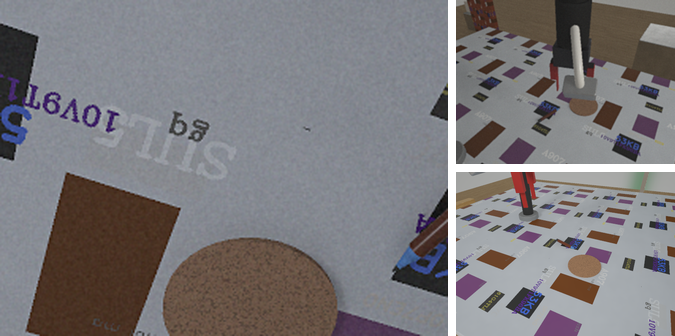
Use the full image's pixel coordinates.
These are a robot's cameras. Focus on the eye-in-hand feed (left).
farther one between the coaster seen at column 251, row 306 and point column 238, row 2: coaster seen at column 251, row 306
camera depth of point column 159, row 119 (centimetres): 26.7
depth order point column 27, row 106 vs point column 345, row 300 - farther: point column 345, row 300
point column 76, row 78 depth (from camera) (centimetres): 25.9
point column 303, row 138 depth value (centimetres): 27.0
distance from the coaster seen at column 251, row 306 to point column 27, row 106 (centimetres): 15.6
